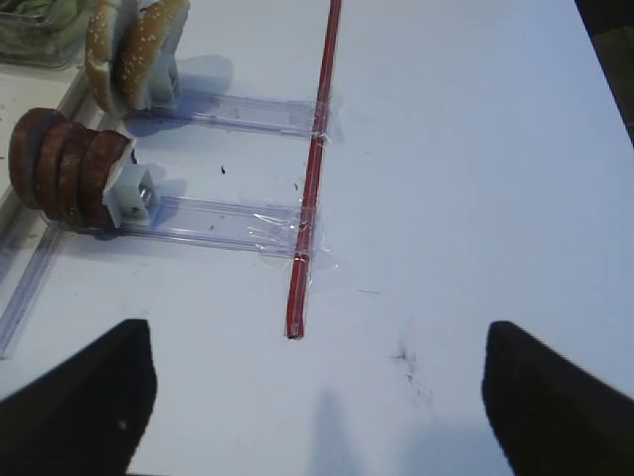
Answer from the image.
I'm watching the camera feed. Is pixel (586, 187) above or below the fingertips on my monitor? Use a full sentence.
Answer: In the image, pixel (586, 187) is above the fingertips.
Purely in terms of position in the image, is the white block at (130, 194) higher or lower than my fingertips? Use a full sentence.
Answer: In the image, the white block at (130, 194) appears higher than the fingertips.
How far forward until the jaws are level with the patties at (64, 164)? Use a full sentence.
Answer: The forward distance from the fingertips along the gripper's pointing direction to the patties at (64, 164) is 18.0 cm.
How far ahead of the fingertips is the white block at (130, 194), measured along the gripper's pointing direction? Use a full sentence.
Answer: The gripper's remaining advance to be level with the white block at (130, 194) is 19.0 cm.
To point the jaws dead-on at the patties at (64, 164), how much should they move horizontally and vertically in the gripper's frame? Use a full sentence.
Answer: The in-plane displacement between the gripper axis and the patties at (64, 164) amounts to 14.8 cm to the left and 0.1 cm up.
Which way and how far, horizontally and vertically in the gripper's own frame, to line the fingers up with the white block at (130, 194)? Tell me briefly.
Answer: It's 11.7 cm to the left and 2.1 cm down.
